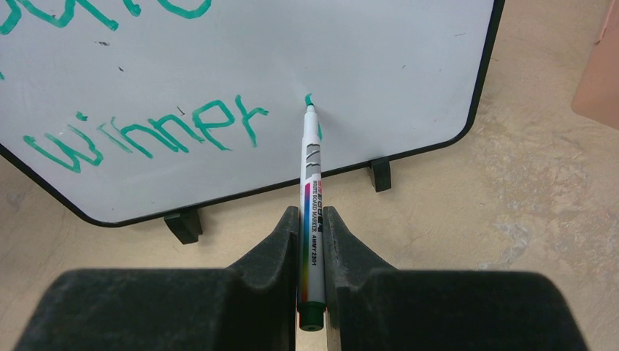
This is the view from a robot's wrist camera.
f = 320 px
The white marker near (312, 168): less than 8.9cm from camera? Yes or no? No.
Estimate how far from the lens the spot at (276, 171) is. 23.0cm.
Is it the spot at (447, 99) or the spot at (323, 66) that's farther from the camera? The spot at (447, 99).
Which object lies further away from the lens, the spot at (104, 102) or the spot at (152, 151)? The spot at (152, 151).
